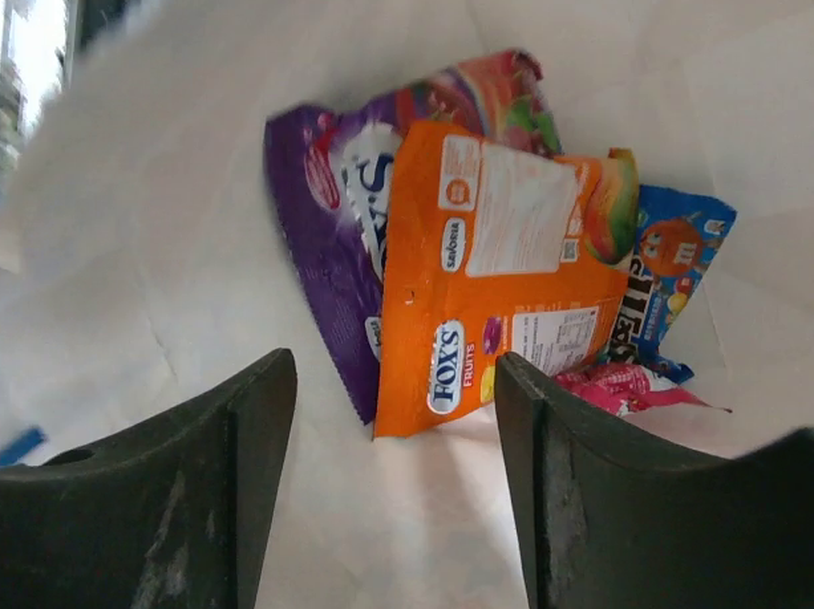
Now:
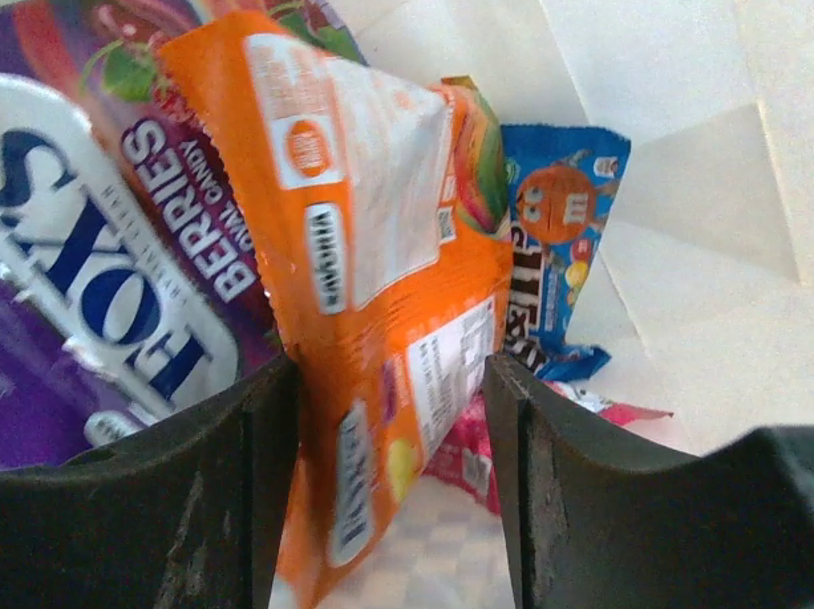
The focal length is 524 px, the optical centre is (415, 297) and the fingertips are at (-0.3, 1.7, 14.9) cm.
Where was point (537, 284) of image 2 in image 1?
[644, 304]
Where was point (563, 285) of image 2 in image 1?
[664, 308]
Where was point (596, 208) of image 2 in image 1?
[702, 256]
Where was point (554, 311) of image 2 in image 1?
[654, 326]
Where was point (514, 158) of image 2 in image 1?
[645, 209]
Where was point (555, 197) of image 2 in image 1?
[671, 242]
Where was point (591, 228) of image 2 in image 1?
[694, 270]
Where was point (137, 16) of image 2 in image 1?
[447, 98]
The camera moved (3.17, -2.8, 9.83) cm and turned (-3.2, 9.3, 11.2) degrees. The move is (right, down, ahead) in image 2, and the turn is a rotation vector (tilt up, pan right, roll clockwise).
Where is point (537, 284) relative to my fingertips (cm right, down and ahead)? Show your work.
Same point in image 1: (644, 304)
Lens distortion: small
Corrected for the turn = (644, 304) rotated by (3.2, -9.3, -11.2) degrees = (544, 241)
Shift in y = 241 - 284 = -43 px
Pixels from centre = 241 - 297 = -56 px
Depth = (focal length · move down - pixels from centre · move ahead) / shift = (524 · (-2.8) - (-56) · 9.83) / (-43) = (-1467.2 - (-550.48)) / (-43) = -916.72 / (-43) = 21.3 cm
Right of the camera = (x - centre x) · depth / focal length = (537 - 415) · 21.3 / 524 = 5.0 cm
Down from the camera = (y - centre y) · depth / focal length = (284 - 297) · 21.3 / 524 = -0.5 cm
From the fingertips = (right, down, depth) - fingertips = (5.0, -0.5, 21.3) - (-0.3, 1.7, 14.9) = (5.3, -2.2, 6.4) cm
Would the fingertips close on that exact spot? no
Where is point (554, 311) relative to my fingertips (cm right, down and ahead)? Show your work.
Same point in image 1: (654, 326)
Lens distortion: small
Corrected for the turn = (654, 326) rotated by (3.2, -9.3, -11.2) degrees = (556, 260)
Shift in y = 260 - 311 = -51 px
Pixels from centre = 260 - 297 = -37 px
Depth = (focal length · move down - pixels from centre · move ahead) / shift = (524 · (-2.8) - (-37) · 9.83) / (-51) = (-1467.2 - (-363.71)) / (-51) = -1103.49 / (-51) = 21.6 cm
Right of the camera = (x - centre x) · depth / focal length = (554 - 415) · 21.6 / 524 = 5.7 cm
Down from the camera = (y - centre y) · depth / focal length = (311 - 297) · 21.6 / 524 = 0.6 cm
From the fingertips = (right, down, depth) - fingertips = (5.7, 0.6, 21.6) - (-0.3, 1.7, 14.9) = (6.0, -1.1, 6.7) cm
Would the fingertips close on that exact spot? no
